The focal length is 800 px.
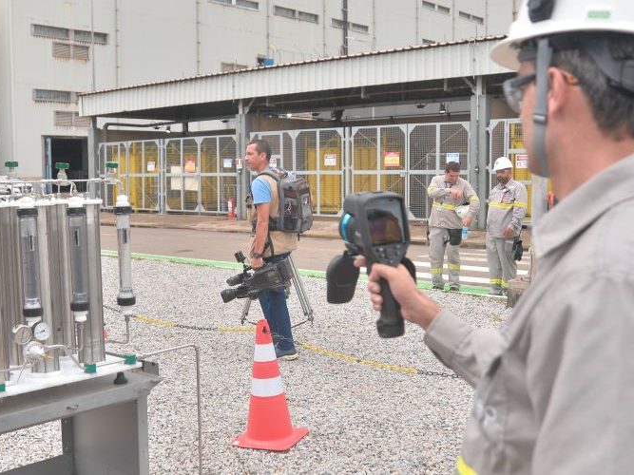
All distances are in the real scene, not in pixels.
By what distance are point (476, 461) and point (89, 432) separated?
9.33 ft

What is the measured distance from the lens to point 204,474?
446 centimetres

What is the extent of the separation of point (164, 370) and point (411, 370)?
2.03m

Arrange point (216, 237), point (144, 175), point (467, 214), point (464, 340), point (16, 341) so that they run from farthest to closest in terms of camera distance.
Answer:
point (144, 175)
point (216, 237)
point (467, 214)
point (16, 341)
point (464, 340)

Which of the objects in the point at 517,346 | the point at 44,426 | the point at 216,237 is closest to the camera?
the point at 517,346

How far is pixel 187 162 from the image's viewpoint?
27.2m

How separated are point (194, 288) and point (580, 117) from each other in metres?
10.1

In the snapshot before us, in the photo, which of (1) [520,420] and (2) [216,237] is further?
(2) [216,237]

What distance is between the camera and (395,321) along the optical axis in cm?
184

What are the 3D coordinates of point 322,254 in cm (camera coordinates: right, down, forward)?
(11, 34, 1636)

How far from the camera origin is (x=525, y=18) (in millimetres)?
1577

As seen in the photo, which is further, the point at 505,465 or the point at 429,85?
the point at 429,85

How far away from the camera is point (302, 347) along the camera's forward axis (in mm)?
7499

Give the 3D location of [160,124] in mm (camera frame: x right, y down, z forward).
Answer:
(-6678, -4791, 33711)

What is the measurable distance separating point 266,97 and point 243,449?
20.8 metres

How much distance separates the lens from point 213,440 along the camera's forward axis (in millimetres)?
4955

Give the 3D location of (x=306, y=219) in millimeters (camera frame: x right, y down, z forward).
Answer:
(-98, -161, 7294)

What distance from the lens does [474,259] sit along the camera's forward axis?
1583 cm

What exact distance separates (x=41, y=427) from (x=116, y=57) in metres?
40.8

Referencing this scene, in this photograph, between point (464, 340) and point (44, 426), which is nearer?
point (464, 340)

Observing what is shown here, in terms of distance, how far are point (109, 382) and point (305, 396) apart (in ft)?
8.53

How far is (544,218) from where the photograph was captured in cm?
144

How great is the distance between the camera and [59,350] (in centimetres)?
338
